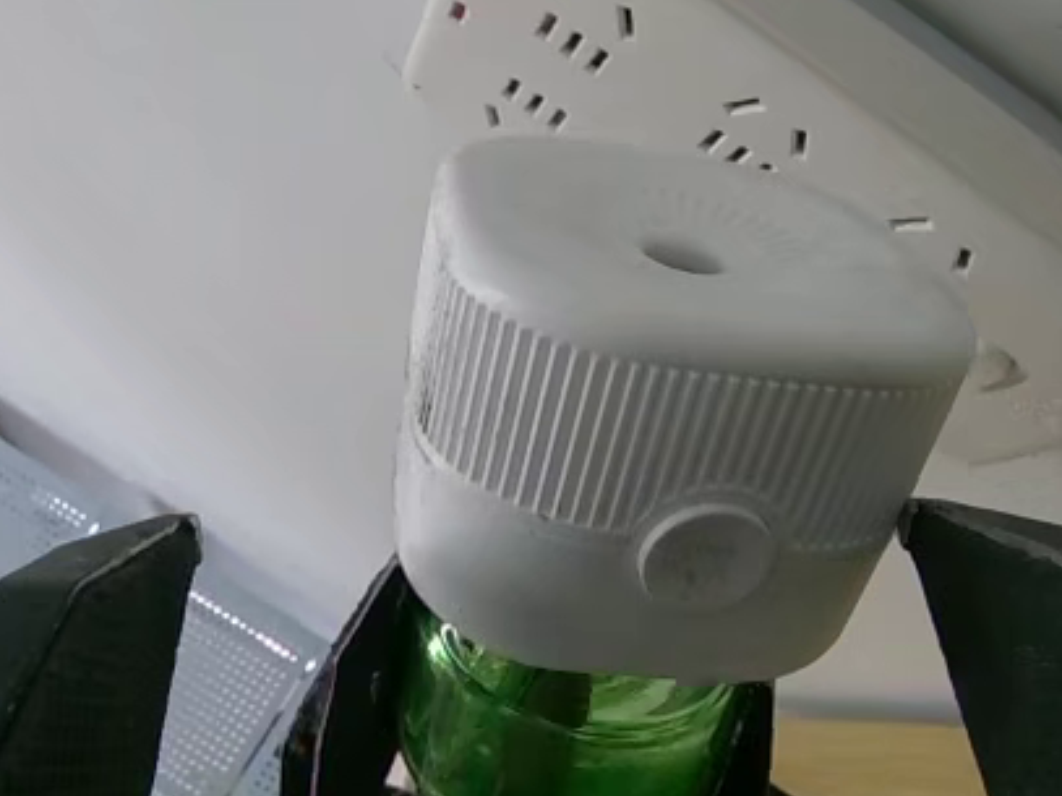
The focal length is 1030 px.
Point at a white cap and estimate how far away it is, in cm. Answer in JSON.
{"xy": [684, 369], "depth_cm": 8.0}
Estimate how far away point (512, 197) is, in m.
0.096
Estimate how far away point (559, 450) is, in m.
0.084
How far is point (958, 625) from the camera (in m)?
0.092
